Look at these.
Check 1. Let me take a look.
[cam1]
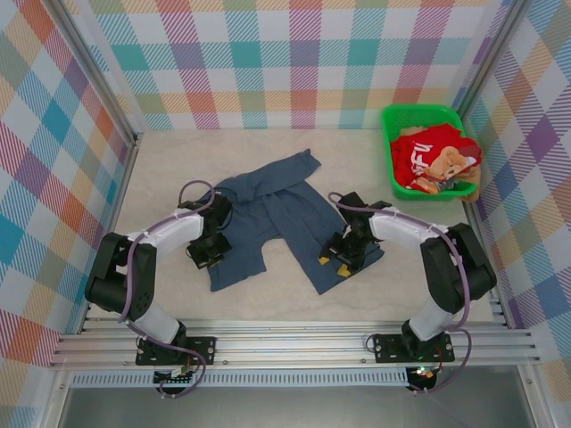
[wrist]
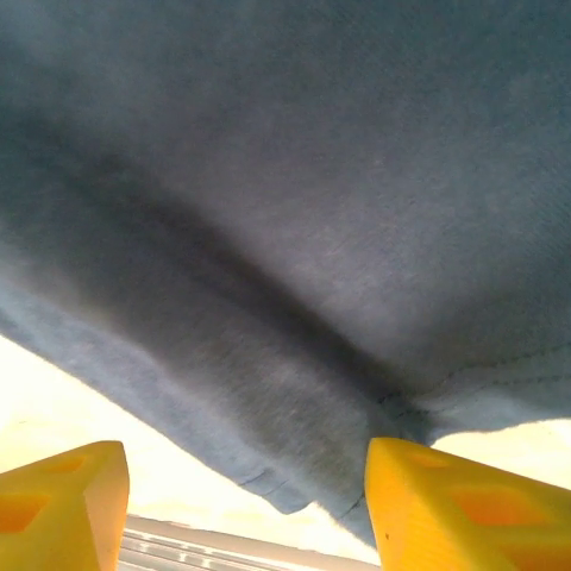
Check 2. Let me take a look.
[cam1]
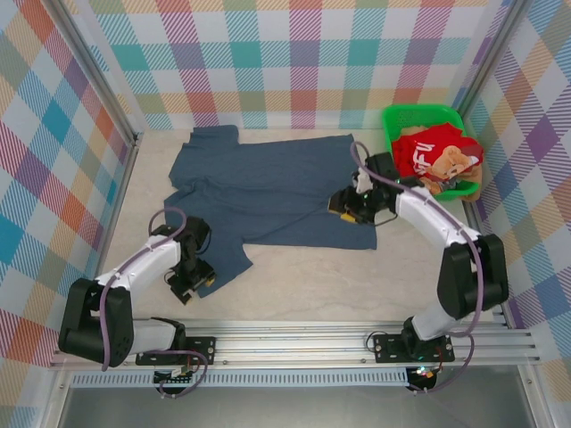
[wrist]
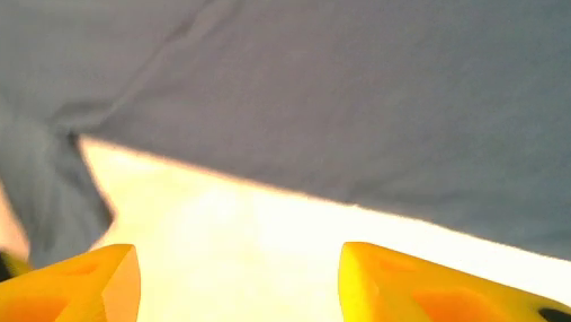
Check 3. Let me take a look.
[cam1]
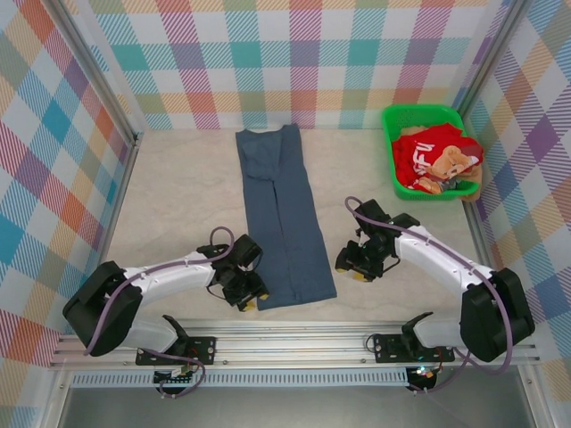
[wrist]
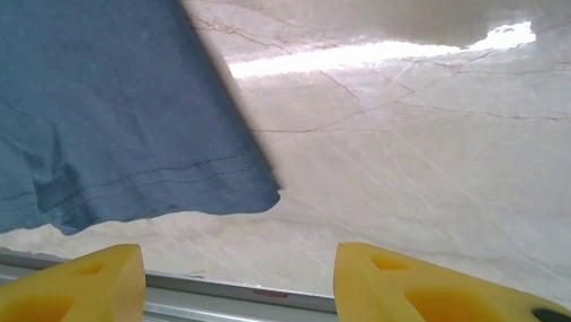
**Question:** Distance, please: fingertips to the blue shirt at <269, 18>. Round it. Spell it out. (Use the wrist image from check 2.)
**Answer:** Fifteen centimetres

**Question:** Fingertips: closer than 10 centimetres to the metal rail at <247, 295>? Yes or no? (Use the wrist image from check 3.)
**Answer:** No

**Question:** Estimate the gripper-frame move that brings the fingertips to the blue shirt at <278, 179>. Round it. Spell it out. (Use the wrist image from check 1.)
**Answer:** Right: one centimetre, up: five centimetres, forward: one centimetre

